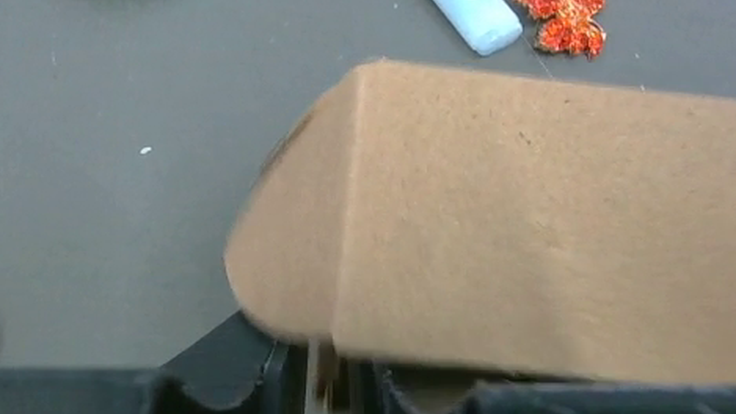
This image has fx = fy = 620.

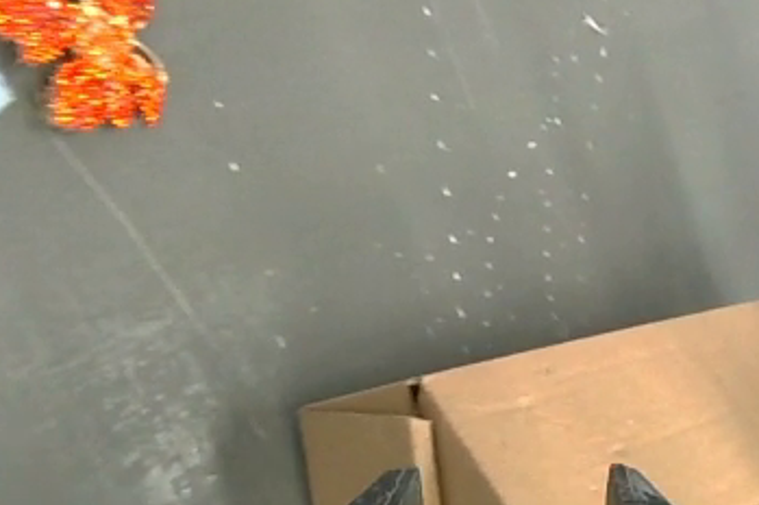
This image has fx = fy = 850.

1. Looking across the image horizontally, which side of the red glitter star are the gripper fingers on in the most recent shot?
Right.
